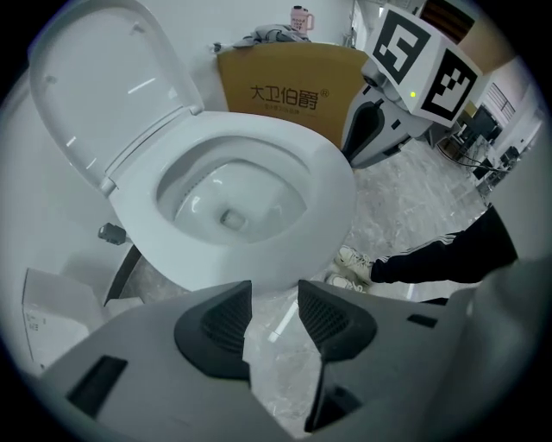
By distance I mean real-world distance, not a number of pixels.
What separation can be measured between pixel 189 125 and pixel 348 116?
1.262 feet

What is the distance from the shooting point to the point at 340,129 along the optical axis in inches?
17.66

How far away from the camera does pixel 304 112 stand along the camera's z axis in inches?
18.28

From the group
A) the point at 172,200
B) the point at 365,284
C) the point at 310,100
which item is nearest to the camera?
the point at 172,200

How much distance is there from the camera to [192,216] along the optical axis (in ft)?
1.200

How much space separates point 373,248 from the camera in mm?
575

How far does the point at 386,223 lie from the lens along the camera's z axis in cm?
62.0

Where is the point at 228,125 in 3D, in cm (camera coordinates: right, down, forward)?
(-10.9, -22.3, 26.0)

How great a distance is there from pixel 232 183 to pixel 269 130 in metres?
0.240

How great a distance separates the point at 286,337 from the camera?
1.400 ft

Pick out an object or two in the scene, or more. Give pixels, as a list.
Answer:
- seat (103, 87)
- cardboard box (285, 91)
- toilet bowl (332, 202)

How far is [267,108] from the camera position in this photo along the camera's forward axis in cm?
52.4

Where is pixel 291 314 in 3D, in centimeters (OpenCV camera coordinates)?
(6.7, 39.4, 46.2)

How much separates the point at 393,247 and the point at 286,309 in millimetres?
654

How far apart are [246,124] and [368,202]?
30.19 inches

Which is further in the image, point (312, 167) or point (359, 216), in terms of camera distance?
point (359, 216)

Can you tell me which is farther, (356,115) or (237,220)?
(237,220)

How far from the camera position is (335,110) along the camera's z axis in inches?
15.53
